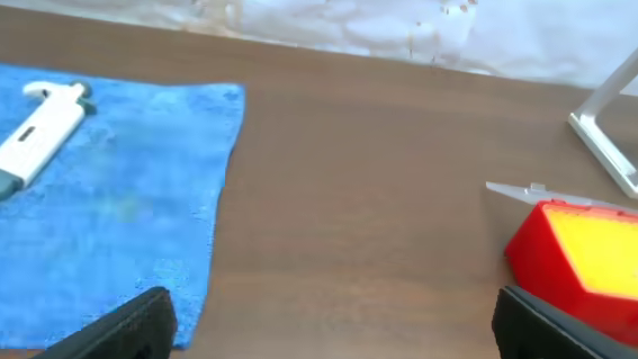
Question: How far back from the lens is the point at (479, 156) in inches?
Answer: 16.8

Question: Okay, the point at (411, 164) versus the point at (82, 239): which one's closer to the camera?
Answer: point at (82, 239)

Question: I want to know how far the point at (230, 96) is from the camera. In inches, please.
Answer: 16.3

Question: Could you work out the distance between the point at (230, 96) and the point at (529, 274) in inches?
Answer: 13.5

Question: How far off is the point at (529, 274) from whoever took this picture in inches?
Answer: 11.2

